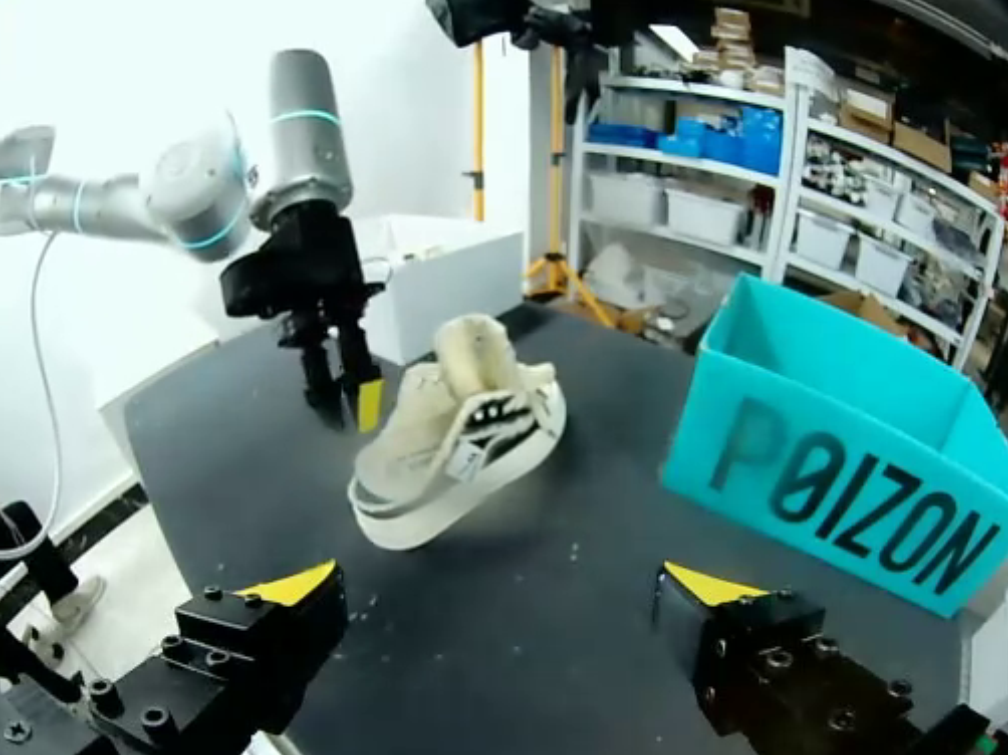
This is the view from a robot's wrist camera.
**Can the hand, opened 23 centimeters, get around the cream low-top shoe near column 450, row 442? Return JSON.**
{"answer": true}

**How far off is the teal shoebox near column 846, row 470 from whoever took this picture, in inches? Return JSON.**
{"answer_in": 10.3}

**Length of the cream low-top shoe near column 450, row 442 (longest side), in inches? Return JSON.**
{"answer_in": 8.1}

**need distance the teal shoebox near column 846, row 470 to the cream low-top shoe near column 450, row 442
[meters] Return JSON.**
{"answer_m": 0.332}

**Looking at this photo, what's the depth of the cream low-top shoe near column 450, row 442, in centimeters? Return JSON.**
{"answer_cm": 34.3}

